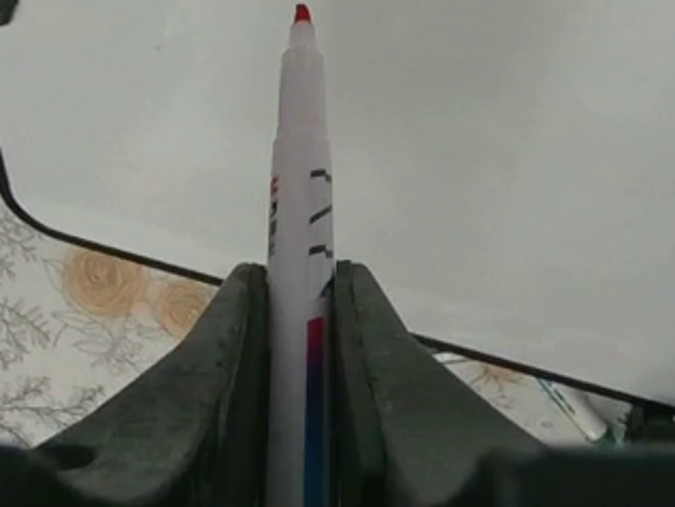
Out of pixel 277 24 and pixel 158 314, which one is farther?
pixel 158 314

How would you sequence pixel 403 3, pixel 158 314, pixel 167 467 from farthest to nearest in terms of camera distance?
pixel 158 314 > pixel 403 3 > pixel 167 467

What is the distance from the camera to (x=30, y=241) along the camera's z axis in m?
0.421

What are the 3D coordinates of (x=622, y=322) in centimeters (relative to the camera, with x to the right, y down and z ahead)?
(10.1, 2.4, 33.5)

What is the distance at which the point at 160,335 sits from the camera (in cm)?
42.1

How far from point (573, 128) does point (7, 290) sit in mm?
278

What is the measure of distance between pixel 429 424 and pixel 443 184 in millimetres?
218

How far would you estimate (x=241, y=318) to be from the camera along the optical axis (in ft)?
0.382

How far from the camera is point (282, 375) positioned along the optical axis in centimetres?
11.9

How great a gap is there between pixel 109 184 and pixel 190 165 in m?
0.045

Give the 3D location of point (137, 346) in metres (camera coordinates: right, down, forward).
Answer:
(-0.092, 0.042, 0.422)

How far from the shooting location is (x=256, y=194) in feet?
1.120

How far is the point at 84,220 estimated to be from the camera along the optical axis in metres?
0.391

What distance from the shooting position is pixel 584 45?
0.238 meters

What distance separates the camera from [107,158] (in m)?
0.345

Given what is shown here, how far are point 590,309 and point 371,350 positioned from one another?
0.799 feet

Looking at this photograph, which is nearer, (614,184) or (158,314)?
(614,184)

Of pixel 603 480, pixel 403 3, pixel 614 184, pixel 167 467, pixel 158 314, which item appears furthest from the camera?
pixel 158 314

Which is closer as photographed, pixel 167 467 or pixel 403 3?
pixel 167 467

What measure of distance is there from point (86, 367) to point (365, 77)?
224 millimetres

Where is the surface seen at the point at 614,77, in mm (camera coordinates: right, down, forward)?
(73, -47, 244)

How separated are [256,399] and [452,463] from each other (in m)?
0.035

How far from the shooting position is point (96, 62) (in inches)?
11.83
